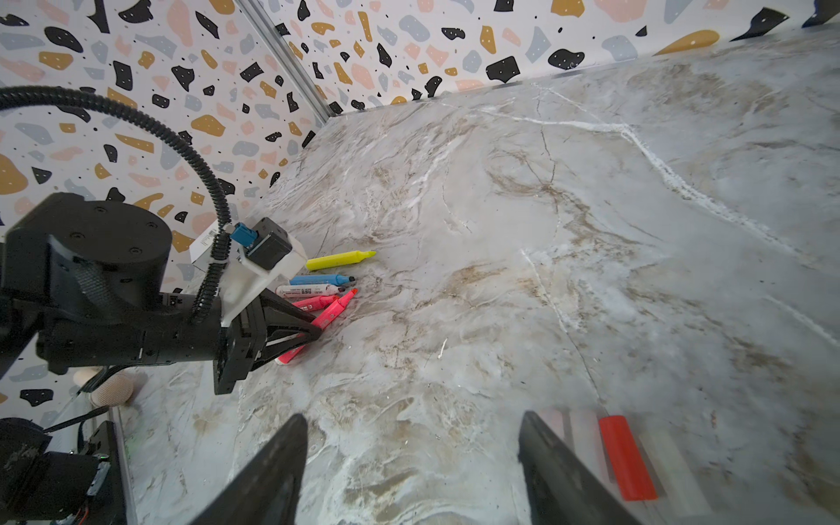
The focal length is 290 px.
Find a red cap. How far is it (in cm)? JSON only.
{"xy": [625, 457], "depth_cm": 16.5}
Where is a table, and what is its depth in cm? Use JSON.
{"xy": [545, 227], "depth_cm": 29.1}
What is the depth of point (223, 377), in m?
0.259
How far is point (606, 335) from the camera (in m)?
0.215
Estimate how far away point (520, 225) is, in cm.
30.7
